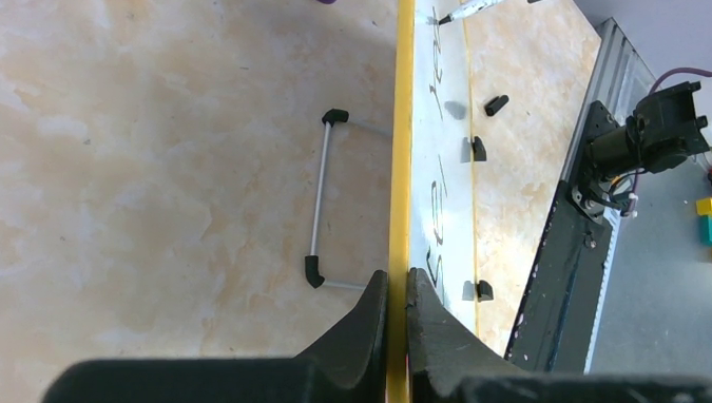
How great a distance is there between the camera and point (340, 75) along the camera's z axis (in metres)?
0.429

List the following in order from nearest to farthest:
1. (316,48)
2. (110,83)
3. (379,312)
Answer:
(379,312) < (110,83) < (316,48)

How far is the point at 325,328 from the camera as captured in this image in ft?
1.177

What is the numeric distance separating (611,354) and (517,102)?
340 millimetres

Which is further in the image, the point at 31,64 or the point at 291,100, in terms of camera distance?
the point at 291,100

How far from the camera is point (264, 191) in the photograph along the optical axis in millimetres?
363

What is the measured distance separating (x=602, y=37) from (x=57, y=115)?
0.782 meters

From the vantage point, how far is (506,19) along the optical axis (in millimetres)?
598

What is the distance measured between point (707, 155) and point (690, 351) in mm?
433

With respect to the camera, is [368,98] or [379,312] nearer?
[379,312]

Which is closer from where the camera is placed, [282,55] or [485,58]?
[282,55]

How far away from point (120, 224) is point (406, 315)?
0.869ft

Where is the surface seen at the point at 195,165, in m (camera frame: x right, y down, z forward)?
(-0.114, -0.026, 0.342)

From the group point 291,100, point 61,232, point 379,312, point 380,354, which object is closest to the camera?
point 380,354

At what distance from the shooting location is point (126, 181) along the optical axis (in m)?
0.316

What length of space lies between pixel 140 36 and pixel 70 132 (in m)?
0.088

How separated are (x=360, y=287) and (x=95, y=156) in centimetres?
21.0

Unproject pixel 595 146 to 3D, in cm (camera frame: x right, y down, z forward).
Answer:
(32.8, -7.6, 59.7)

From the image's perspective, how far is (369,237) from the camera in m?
0.399

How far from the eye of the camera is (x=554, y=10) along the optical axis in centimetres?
67.2

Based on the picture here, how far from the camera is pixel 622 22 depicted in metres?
0.768

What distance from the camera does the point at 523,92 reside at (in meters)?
0.578

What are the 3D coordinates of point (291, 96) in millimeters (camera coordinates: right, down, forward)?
(-53, -88, 397)
